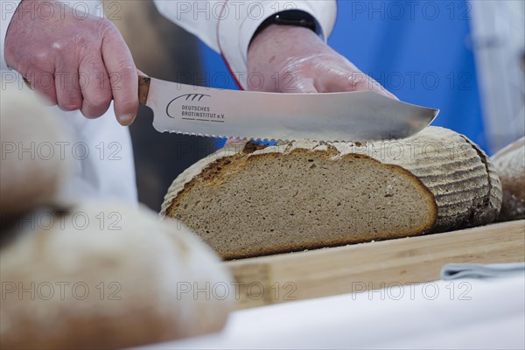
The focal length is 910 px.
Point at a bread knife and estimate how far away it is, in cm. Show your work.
Location: (281, 113)
Edge pixels: (142, 102), (430, 121)
Size in pixels = √((430 − 142)² + (121 − 102)²) = 289 px
Physical size ≈ 21.2 cm
Distance = focal length × physical size ÷ size in pixels = 910 × 21.2 ÷ 289 = 66.8 cm
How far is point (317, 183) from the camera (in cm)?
71.2
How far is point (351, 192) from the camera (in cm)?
71.5
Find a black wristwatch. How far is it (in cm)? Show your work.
Location: (290, 21)
Edge pixels: (259, 25), (316, 20)
Size in pixels = √((316 − 259)² + (25 − 20)²) = 57 px
Physical size ≈ 5.5 cm
Distance = focal length × physical size ÷ size in pixels = 910 × 5.5 ÷ 57 = 87.8 cm
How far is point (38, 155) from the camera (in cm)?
35.7
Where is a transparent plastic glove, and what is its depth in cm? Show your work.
Location: (302, 65)
Edge pixels: (248, 52), (395, 96)
Size in pixels = √((395 − 248)² + (96 − 52)²) = 153 px
Physical size ≈ 13.9 cm
Distance = focal length × physical size ÷ size in pixels = 910 × 13.9 ÷ 153 = 82.7 cm
